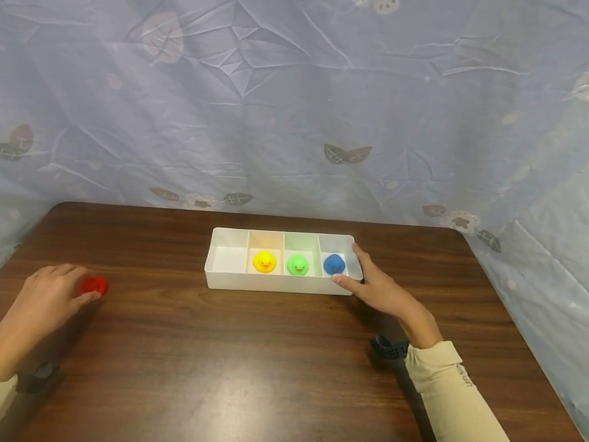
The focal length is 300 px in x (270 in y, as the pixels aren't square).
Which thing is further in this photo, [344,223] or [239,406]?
[344,223]

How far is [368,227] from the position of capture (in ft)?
2.52

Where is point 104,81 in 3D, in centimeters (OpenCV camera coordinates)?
(-29.0, -23.7, 43.2)

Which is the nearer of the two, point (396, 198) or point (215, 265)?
point (215, 265)

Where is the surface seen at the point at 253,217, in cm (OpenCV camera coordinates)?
(-10.8, -1.0, 77.1)

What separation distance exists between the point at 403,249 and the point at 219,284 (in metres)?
0.44

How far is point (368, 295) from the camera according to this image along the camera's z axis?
497 millimetres

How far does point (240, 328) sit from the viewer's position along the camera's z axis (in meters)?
0.51

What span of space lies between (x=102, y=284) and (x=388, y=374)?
20.77 inches

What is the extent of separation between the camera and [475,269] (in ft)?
2.31

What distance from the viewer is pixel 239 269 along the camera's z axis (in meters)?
0.53

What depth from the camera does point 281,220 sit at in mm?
783

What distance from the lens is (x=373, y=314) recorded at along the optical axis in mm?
573

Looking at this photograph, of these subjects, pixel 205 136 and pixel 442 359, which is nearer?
pixel 442 359

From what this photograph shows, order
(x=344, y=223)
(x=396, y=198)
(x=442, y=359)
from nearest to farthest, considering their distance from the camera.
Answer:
(x=442, y=359)
(x=396, y=198)
(x=344, y=223)

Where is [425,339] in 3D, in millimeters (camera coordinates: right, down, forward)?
(183, 184, 429)

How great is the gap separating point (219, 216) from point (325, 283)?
0.33 m

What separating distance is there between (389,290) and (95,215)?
665 mm

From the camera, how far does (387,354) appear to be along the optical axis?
1.495 feet

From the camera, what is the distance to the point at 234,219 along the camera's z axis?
2.437ft

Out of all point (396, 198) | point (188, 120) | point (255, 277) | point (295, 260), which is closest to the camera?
point (188, 120)

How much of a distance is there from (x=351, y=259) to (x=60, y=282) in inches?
20.50

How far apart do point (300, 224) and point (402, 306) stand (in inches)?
14.06
